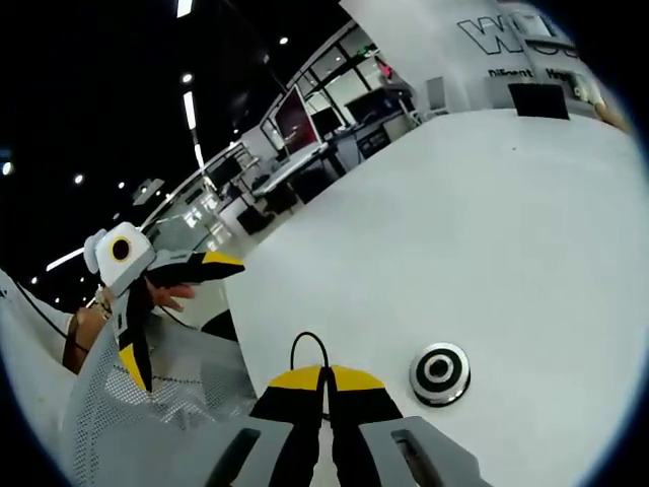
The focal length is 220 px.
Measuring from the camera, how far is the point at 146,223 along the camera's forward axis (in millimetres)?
3703

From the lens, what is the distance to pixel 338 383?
0.267 ft

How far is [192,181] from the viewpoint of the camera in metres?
4.06

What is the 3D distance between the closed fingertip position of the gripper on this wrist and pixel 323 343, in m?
0.08

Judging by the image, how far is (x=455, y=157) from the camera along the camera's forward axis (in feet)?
1.21

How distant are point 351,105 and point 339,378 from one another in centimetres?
365.8

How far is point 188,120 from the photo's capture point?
228.9cm

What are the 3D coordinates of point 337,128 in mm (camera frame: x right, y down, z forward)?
(140, -1718, 2426)

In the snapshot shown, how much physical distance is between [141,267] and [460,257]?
0.36 metres

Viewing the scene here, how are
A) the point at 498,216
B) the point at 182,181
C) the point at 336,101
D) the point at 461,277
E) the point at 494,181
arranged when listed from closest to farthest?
1. the point at 461,277
2. the point at 498,216
3. the point at 494,181
4. the point at 336,101
5. the point at 182,181

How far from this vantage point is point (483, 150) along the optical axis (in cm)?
33.1

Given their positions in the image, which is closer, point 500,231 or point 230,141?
point 500,231

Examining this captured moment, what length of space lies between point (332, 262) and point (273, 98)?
5011 millimetres

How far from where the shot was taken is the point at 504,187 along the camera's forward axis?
221mm

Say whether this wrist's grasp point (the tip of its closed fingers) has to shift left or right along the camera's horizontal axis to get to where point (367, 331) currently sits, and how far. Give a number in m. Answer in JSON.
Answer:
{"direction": "right", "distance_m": 0.034}

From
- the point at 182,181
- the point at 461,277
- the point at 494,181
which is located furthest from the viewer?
the point at 182,181

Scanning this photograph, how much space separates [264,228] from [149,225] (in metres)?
3.14

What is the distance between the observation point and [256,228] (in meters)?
3.51

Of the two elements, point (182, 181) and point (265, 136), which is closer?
point (182, 181)

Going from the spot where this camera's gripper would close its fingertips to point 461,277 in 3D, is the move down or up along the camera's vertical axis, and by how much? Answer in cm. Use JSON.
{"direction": "up", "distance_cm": 4.5}

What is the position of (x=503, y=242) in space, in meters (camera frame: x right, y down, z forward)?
(0.185, -0.018, 0.168)

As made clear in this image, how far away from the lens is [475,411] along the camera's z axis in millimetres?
88

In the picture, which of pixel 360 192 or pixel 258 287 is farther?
pixel 360 192

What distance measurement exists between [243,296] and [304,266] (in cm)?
13.7

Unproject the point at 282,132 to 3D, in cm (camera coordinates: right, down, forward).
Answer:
(-19.0, -55.1, 79.8)

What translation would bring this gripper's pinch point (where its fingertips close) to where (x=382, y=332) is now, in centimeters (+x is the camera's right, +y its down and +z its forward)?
(4.7, 0.3, 5.5)

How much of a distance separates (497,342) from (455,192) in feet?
0.80
